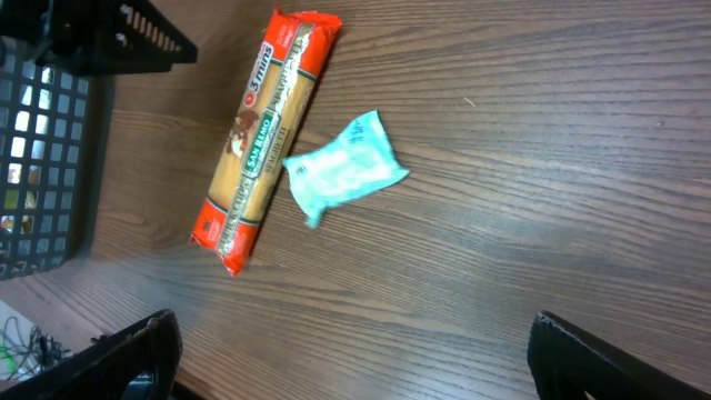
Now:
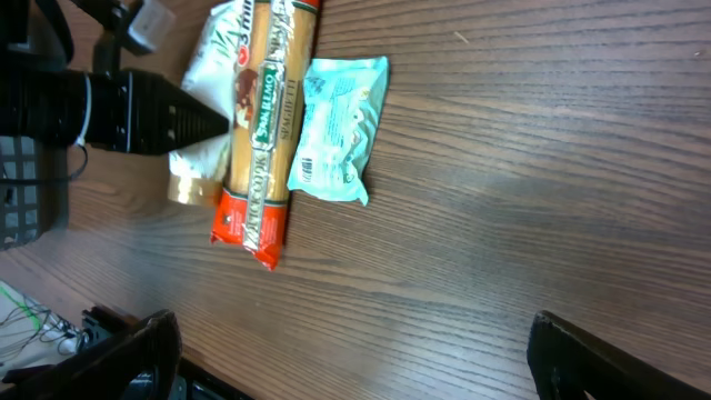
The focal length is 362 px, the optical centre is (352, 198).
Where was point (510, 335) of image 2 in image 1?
[513, 364]
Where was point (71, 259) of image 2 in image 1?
[87, 286]
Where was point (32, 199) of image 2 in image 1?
[64, 227]
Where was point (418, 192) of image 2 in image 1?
[430, 230]
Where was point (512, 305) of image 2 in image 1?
[515, 335]
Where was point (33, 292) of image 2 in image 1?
[42, 320]
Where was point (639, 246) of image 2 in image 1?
[624, 281]
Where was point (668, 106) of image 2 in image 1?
[639, 163]
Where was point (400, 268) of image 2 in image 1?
[411, 299]
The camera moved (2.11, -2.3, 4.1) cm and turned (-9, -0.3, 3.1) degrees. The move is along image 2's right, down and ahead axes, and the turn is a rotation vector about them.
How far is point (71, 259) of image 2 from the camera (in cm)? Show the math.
Match in image 1: (87, 286)
Lens distortion: small
With the camera's turn undone = (87, 286) rotated by (9, 0.3, -3.1) degrees = (101, 241)
Shift in x = 101 - 71 = 30 px
Pixels from centre = 101 - 352 = -251 px
Depth = (focal length · move right - pixels from centre · move ahead) / shift = (362 · 2.11 - (-251) · 4.1) / 30 = (763.82 - (-1029.1)) / 30 = 1792.92 / 30 = 59.8 cm
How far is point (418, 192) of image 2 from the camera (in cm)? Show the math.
Match in image 1: (430, 230)
Lens distortion: small
With the camera's turn undone = (430, 230) rotated by (9, 0.3, -3.1) degrees = (432, 169)
Shift in y = 169 - 192 = -23 px
Pixels from centre = 169 - 198 = -29 px
Depth = (focal length · move down - pixels from centre · move ahead) / shift = (362 · (-2.3) - (-29) · 4.1) / (-23) = (-832.6 - (-118.9)) / (-23) = -713.7 / (-23) = 31.0 cm
